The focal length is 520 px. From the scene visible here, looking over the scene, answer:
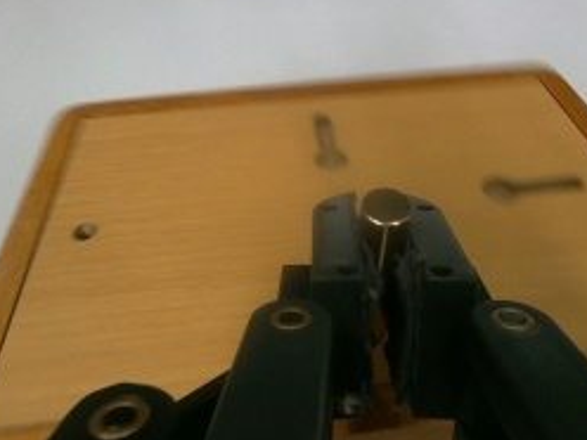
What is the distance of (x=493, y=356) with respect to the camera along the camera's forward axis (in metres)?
0.063

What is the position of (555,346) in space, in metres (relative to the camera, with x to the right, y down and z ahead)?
(0.033, 0.016, 0.063)

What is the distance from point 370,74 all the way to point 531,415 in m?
0.165

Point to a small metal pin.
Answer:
[386,209]

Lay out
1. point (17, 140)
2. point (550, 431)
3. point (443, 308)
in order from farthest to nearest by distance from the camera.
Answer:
point (17, 140) > point (443, 308) > point (550, 431)

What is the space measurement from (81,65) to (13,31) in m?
0.033

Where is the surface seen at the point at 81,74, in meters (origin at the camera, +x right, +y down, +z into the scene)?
(-0.080, -0.055, 0.199)

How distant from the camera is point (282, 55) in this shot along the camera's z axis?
0.201 m

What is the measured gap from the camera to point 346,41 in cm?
20.4

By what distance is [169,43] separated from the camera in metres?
0.204

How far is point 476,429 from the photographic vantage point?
70 millimetres

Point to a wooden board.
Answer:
(211,240)

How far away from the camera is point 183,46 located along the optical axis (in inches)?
7.99

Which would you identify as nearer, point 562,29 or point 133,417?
point 133,417

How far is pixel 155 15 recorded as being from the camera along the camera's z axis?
209 mm

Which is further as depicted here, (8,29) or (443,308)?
(8,29)

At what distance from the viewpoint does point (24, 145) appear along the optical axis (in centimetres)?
18.8

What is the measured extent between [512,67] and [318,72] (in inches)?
3.08

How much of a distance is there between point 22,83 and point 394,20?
0.480ft
